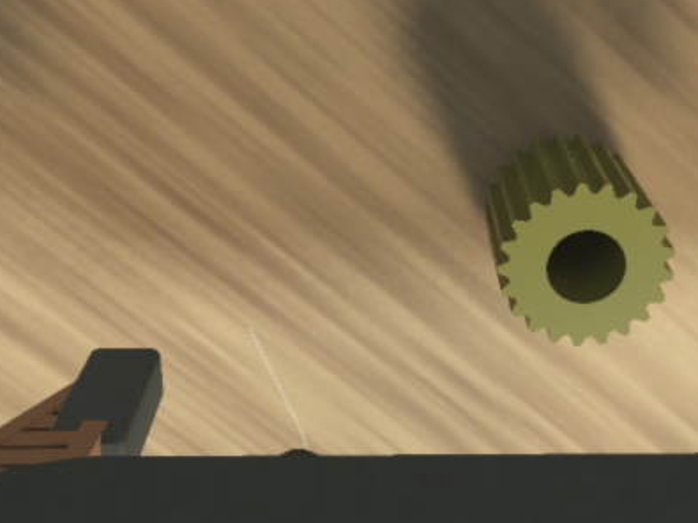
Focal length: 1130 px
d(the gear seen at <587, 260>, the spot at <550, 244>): 17 millimeters
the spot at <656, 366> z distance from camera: 174 millimeters
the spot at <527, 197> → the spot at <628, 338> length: 41 millimeters
